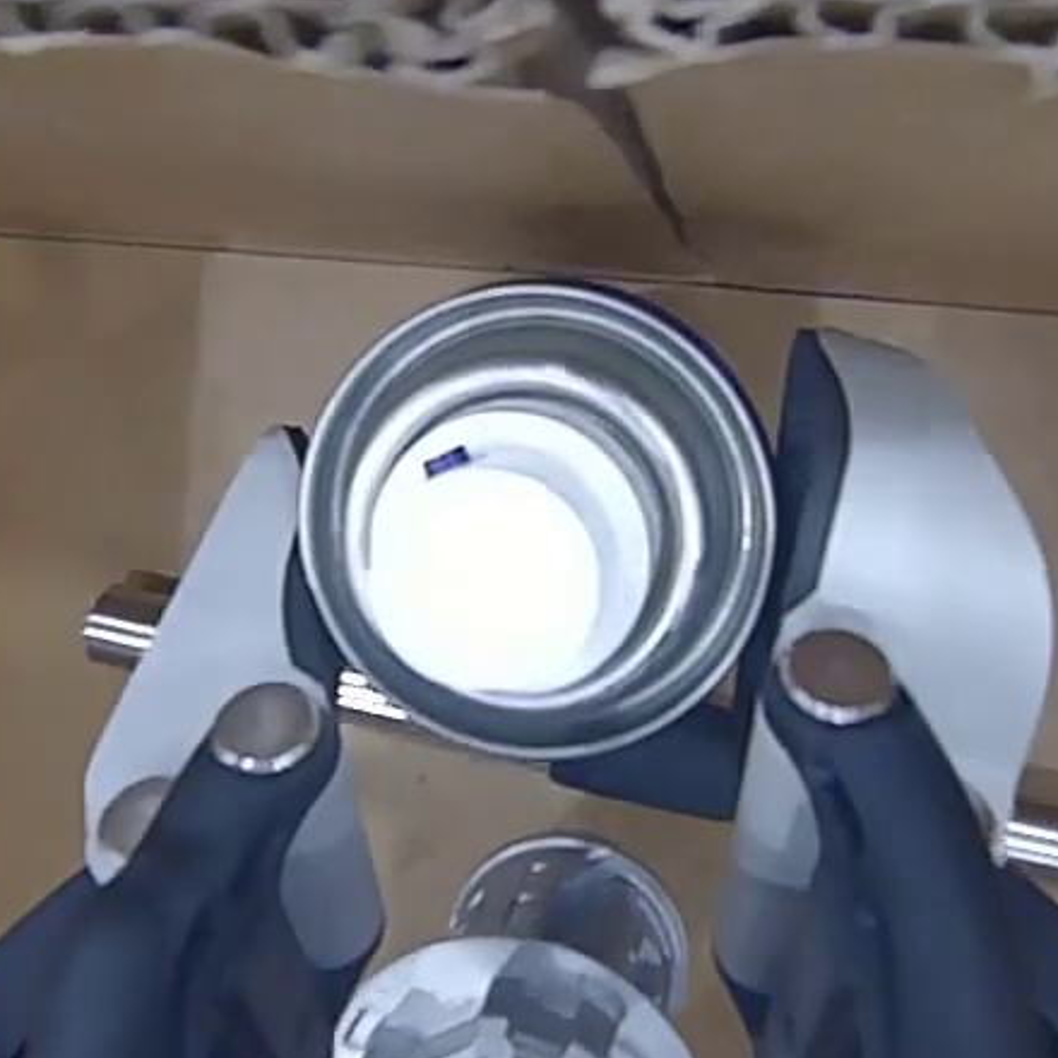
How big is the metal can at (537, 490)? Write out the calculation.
Physical size ≈ 4.2 cm
Edge pixels: (537, 282), (537, 758)
Apparent size = 758 - 282 = 476 px
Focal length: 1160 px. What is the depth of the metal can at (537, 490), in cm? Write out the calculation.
Depth = focal length × physical size / apparent size = 1160 × 4.2 / 476 = 10.2 cm
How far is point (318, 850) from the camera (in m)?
0.09
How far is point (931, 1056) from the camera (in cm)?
6.5
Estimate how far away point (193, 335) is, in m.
0.22
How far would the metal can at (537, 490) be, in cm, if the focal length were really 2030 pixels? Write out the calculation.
Depth = focal length × physical size / apparent size = 2030 × 4.2 / 476 = 17.9 cm
